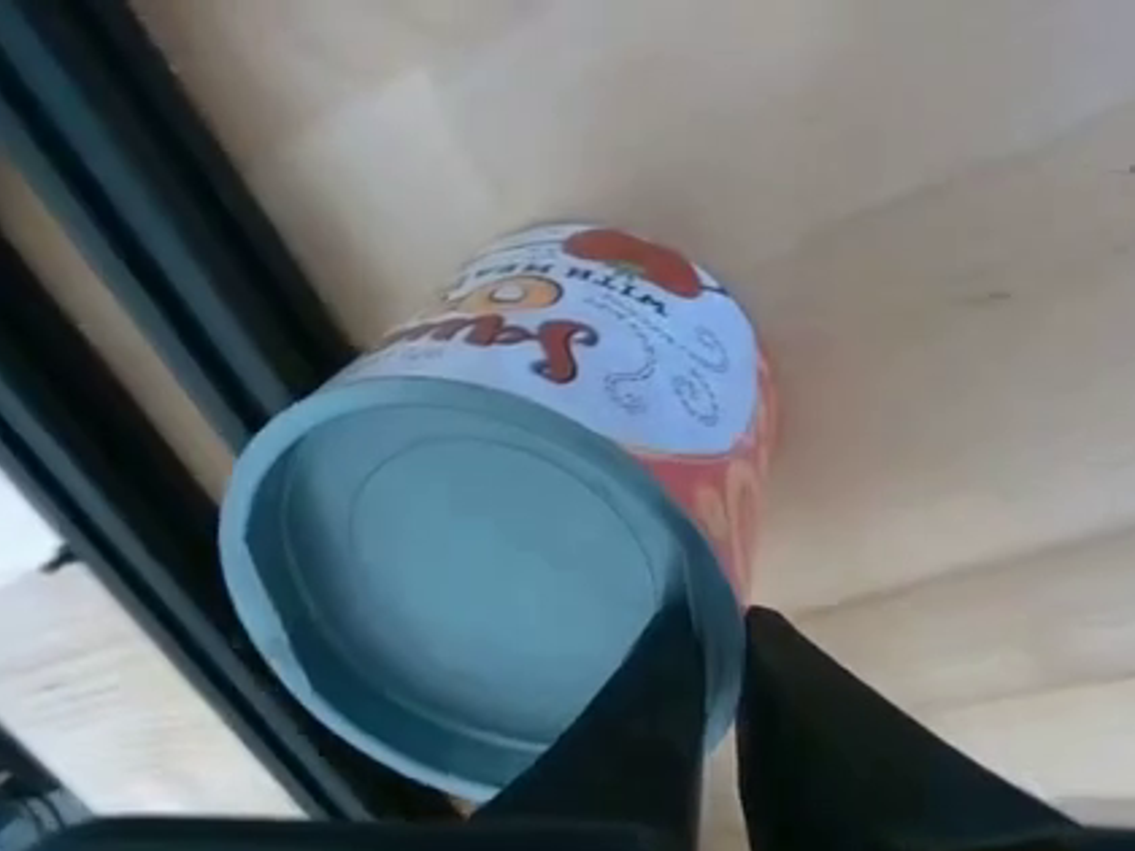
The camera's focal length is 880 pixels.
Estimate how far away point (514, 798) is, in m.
0.062
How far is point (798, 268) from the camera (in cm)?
12.9
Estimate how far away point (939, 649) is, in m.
0.160
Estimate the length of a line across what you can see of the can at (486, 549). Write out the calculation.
Real size ≈ 8.2 cm
Edges: (455, 793), (528, 231)
Size in the image = √((528 - 455)² + (793 - 231)²) = 567 px
